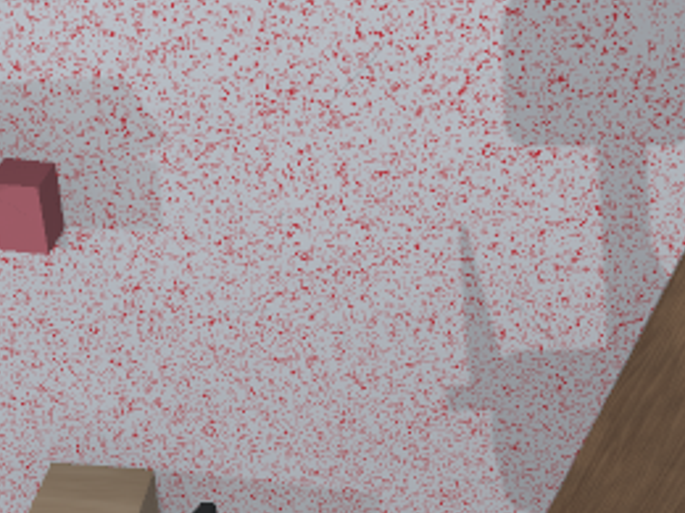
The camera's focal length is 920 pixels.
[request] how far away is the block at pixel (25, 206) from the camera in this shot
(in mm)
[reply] 419 mm.
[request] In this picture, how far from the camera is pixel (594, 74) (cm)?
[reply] 37.9 cm.
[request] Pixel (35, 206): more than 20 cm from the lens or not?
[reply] Yep.
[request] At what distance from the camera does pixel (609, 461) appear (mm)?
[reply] 1664 mm.
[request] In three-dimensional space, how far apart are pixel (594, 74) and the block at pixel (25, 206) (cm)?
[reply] 25.1 cm.
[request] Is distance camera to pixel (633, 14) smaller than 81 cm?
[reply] Yep.
